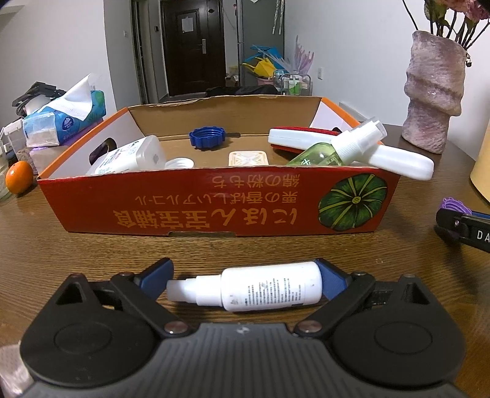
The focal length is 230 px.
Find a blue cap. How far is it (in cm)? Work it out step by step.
Pixel: (205, 137)
Edges: (189, 138), (225, 136)
Span in pixels = √((225 − 189)² + (138 − 136)²) = 36 px
True span ≈ 5.2 cm
Distance from the camera = focal length × true span / span in pixels = 230 × 5.2 / 36 = 33.2 cm
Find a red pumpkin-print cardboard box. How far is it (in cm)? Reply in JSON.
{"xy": [274, 199], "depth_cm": 16.2}
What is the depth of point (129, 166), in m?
0.199
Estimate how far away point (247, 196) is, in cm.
16.0
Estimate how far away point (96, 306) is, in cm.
6.0
